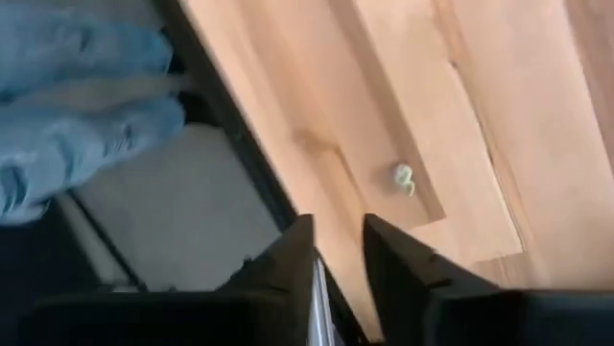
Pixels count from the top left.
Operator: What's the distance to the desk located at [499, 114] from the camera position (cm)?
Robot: I'd estimate 17.2 centimeters.
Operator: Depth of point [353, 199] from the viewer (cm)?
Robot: Roughly 21.5 centimeters from the viewpoint.
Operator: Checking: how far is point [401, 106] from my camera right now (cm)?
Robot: Point [401, 106] sits about 18.4 centimeters away.
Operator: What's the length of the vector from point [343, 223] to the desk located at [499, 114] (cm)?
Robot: They're about 11.9 centimeters apart.
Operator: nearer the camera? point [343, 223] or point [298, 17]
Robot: Point [298, 17] is nearer.
